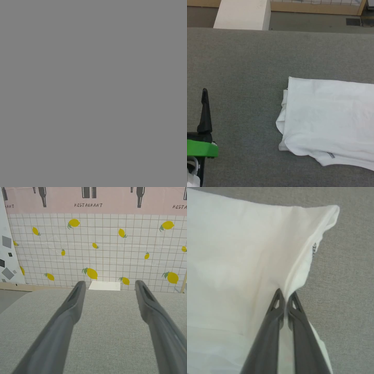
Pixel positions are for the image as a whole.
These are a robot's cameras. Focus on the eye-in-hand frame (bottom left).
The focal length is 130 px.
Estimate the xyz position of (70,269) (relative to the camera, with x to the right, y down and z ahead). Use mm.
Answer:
(-179, -84, 1015)

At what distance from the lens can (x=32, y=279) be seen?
44.39 inches

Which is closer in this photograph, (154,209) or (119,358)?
(119,358)

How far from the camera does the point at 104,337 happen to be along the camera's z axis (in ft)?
0.886

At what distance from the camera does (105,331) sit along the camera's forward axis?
0.930 ft

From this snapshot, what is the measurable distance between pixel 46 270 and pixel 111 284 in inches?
20.93

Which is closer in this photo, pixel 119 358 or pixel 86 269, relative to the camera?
pixel 119 358

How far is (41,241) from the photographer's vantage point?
95.0cm

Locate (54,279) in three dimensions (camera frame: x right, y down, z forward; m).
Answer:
(-0.317, -0.010, 1.084)

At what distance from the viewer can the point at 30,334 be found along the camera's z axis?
0.297m

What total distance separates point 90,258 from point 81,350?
0.749 m

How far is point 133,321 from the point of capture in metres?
0.302

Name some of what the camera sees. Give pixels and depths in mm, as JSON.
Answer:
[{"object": "lemon-print panel", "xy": [106, 247], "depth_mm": 880}]

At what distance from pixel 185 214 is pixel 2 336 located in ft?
3.289

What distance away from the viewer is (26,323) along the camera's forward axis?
1.077ft

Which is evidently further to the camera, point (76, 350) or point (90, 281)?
point (90, 281)

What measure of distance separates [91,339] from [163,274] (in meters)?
0.818

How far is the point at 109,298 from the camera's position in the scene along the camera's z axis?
0.409 metres
